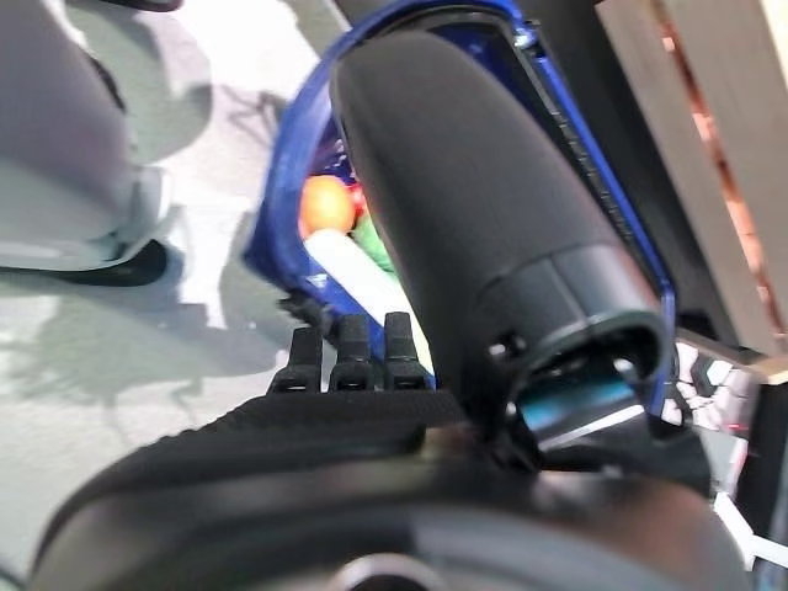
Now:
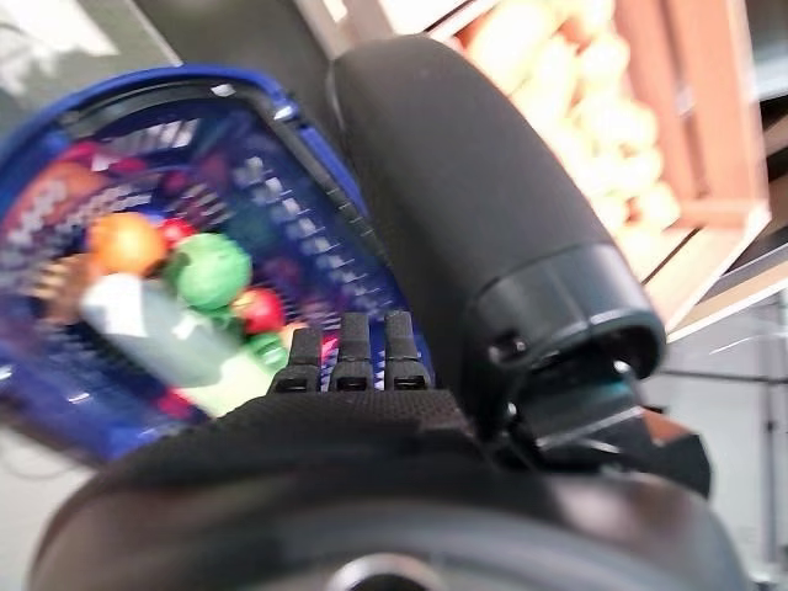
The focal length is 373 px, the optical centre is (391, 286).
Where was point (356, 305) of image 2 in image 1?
hidden
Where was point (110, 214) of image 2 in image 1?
[313, 175]
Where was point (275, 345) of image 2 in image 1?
hidden
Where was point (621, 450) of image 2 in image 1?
on the gripper
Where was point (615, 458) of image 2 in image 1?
on the gripper
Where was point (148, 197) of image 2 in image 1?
[344, 159]
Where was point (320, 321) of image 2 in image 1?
hidden
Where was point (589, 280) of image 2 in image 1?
on the gripper
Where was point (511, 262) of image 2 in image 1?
on the gripper
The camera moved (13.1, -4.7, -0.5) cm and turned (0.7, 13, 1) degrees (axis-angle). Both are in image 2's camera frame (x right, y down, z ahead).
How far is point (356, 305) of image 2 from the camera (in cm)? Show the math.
Match in image 1: hidden, so can't triangulate
Depth by eye ≈ 53.6 cm
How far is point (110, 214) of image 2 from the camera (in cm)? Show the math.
Match in image 1: (313, 175)
Lens distortion: small
Corrected for the turn = (313, 175) rotated by (-0.7, -13, -1) degrees = (217, 174)
Parallax in x = 217 − 110 = 107 px
Pixels from centre = 217 − 391 = -174 px
Depth = (focal length × move right − pixels from centre × move ahead) / parallax = (373 × 13.1 − (-174) × (-0.5)) / 107 = (4886.3 − 87) / 107 = 4799.3 / 107 = 44.9 cm
